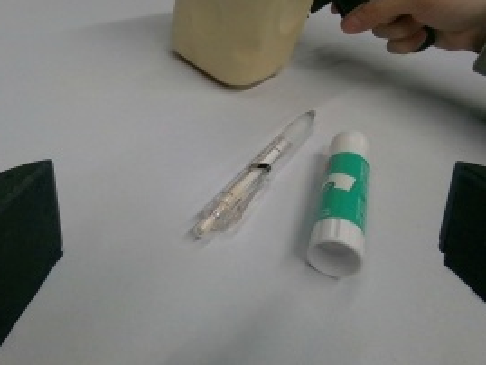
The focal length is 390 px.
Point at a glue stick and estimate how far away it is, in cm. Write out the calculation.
Position in the image: (335, 246)
Edges: (320, 199), (366, 209)
Size in the image = sqrt((366 - 320)**2 + (209 - 199)**2) = 47 px
Physical size ~ 2.3 cm
Distance = focal length * physical size / size in the image = 390 * 2.3 / 47 = 19.1 cm
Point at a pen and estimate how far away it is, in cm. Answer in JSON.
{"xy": [221, 214], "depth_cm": 19.6}
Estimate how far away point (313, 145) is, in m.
0.28
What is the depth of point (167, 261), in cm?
17.8
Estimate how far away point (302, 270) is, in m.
0.19
